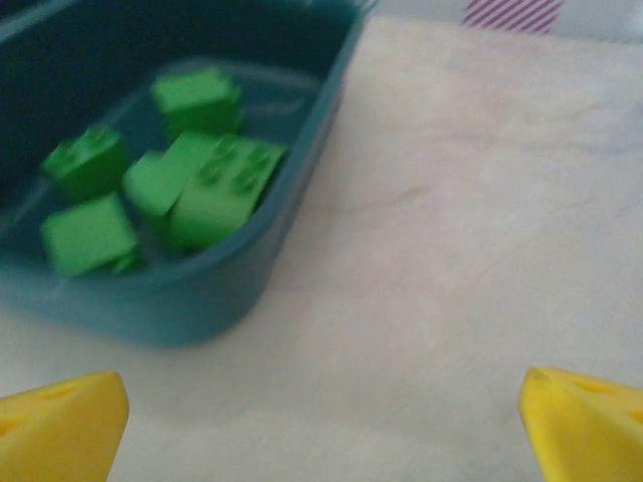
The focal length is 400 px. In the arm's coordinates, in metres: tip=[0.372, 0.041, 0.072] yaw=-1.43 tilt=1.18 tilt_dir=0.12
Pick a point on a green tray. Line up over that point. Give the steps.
Green tray: at (201, 301)
Where the gripper would land: (314, 455)
Offset right in the image ≈ -0.038 m
Offset up in the image ≈ 0.035 m
Image right, in the arm's axes = (cos(yaw), sin(yaw)) = (cos(-1.43), sin(-1.43)) = (0.140, -0.990)
Image up, in the arm's axes = (-sin(yaw), cos(yaw)) = (0.990, 0.140)
Move = offset right · image right + offset up · image up = -0.038 · (0.140, -0.990) + 0.035 · (0.990, 0.140) = (0.029, 0.043) m
Target = tip + move = (0.372, 0.041) + (0.029, 0.043) = (0.401, 0.084) m
Length of the move = √(0.029² + 0.043²) = 0.052 m
Lined up before the move (within 0.02 m)? 0.052 ≥ 0.02, so no
